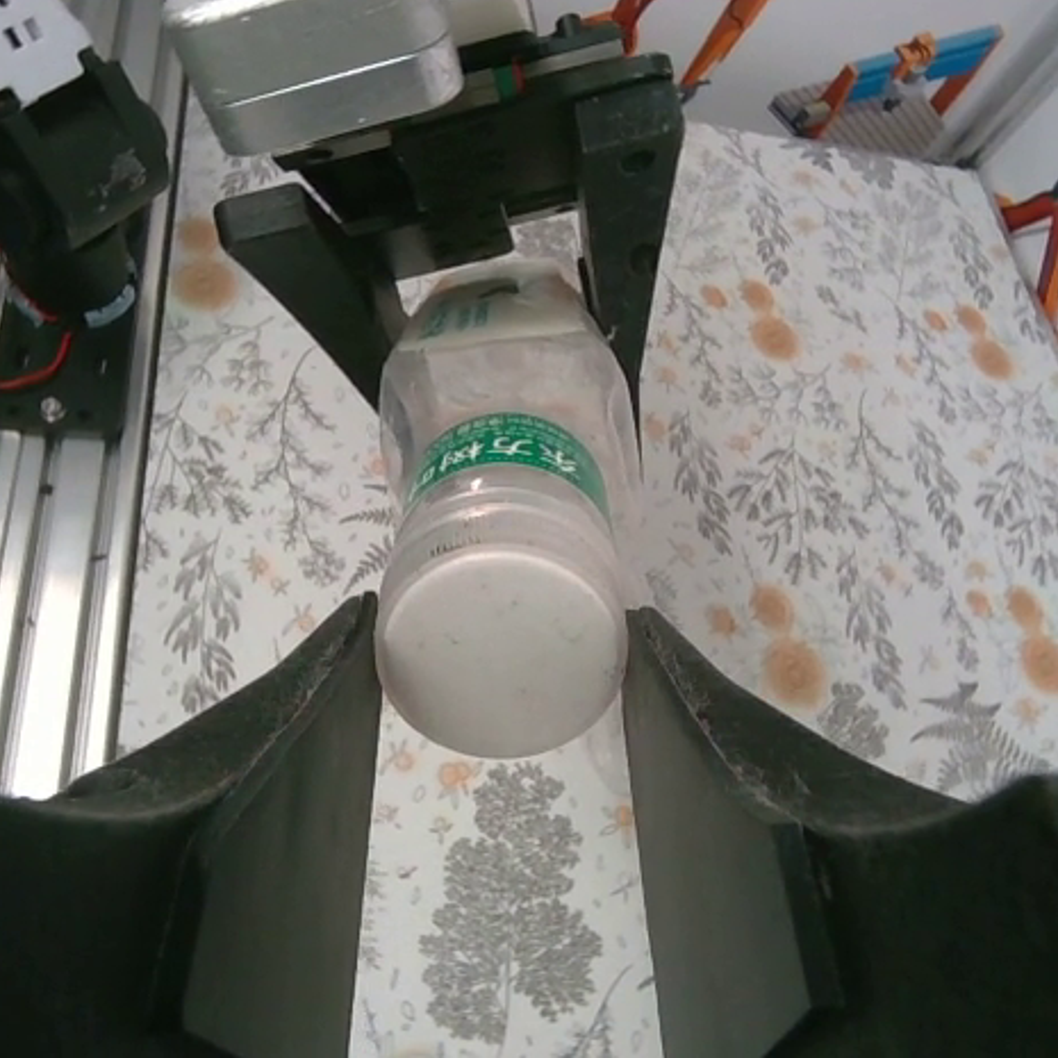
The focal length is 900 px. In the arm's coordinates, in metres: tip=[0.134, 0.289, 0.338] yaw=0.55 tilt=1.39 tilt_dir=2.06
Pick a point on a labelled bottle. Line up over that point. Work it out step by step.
Labelled bottle: pixel (508, 442)
Going straight down, the gripper lands at: (505, 623)
Offset right in the image: about 0.000 m
Offset up in the image: about 0.035 m
Image right, in the arm's axes = (cos(yaw), sin(yaw)) = (cos(0.55), sin(0.55)) = (0.853, 0.523)
Image up, in the arm's axes = (-sin(yaw), cos(yaw)) = (-0.523, 0.853)
Move = offset right * image right + offset up * image up = 0.000 * (0.853, 0.523) + 0.035 * (-0.523, 0.853) = (-0.018, 0.030) m
Target = tip + move = (0.134, 0.289) + (-0.018, 0.030) = (0.116, 0.319) m
Distance to move = sqrt((-0.018)^2 + 0.030^2) = 0.035 m
Already lined up (within 0.02 m)? 0.035 >= 0.02, so no
